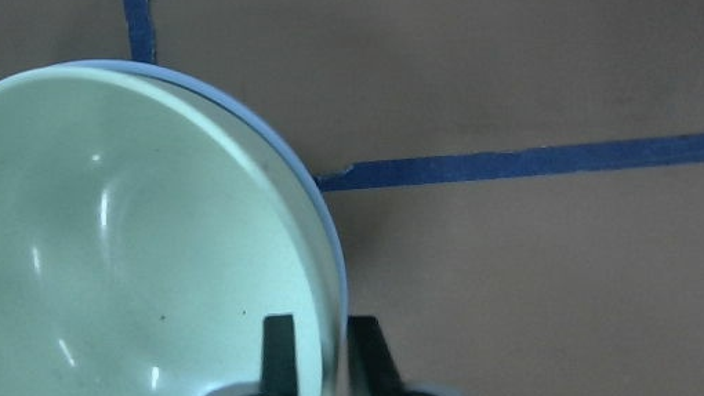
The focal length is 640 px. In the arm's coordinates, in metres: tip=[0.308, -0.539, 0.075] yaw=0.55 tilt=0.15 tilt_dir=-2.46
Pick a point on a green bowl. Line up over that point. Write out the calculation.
Green bowl: pixel (111, 222)
Spot straight below the gripper: (319, 356)
Offset right in the image ~ -0.079 m
Offset up in the image ~ 0.015 m
Image right, in the arm's axes = (cos(yaw), sin(yaw)) = (cos(0.55), sin(0.55)) = (0.853, 0.523)
Image up, in the arm's axes = (-sin(yaw), cos(yaw)) = (-0.523, 0.853)
Move = offset right * image right + offset up * image up = -0.079 * (0.853, 0.523) + 0.015 * (-0.523, 0.853) = (-0.075, -0.029) m
New position = tip + move = (0.308, -0.539) + (-0.075, -0.029) = (0.233, -0.568) m
Distance to move = sqrt((-0.075)**2 + (-0.029)**2) = 0.080 m
Lined up already (within 0.02 m)? 0.080 >= 0.02, so no
